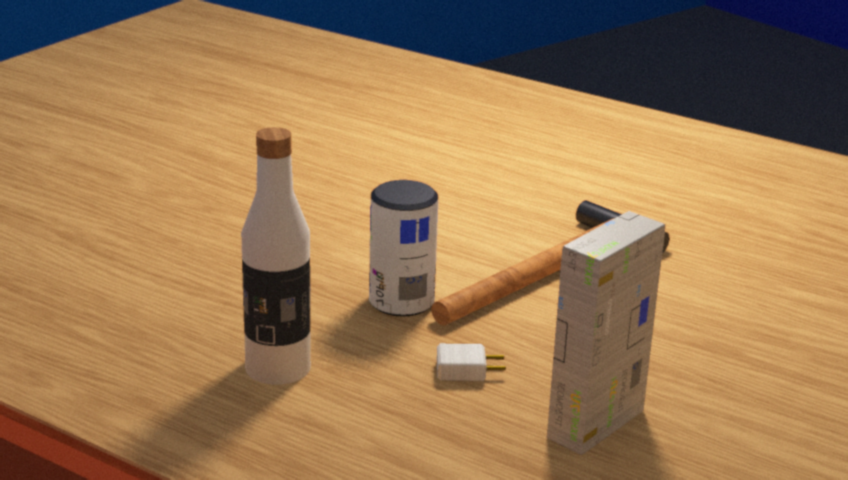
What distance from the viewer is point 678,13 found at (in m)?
5.192

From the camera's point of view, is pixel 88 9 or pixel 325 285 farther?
pixel 88 9

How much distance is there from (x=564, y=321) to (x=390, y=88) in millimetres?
879

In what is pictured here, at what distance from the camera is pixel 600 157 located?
1.758 meters

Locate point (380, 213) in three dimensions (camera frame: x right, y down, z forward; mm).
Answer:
(-41, -25, 1335)

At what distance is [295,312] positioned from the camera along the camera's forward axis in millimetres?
1236

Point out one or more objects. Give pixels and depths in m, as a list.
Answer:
- can (403, 247): 1.341 m
- box (604, 330): 1.136 m

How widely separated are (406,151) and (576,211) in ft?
0.915

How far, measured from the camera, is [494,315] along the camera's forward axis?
1.387 m

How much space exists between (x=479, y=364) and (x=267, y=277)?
21.0 cm

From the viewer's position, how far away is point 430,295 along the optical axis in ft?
4.536

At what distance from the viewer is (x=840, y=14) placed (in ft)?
15.923

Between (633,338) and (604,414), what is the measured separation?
2.71 inches

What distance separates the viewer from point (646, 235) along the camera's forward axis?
113.9cm

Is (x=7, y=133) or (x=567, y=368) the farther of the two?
(x=7, y=133)

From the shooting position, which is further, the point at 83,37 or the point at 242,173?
the point at 83,37

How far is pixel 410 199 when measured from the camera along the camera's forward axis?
1.336 m

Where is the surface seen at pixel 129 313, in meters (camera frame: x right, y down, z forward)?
(-0.288, 0.072, 1.369)
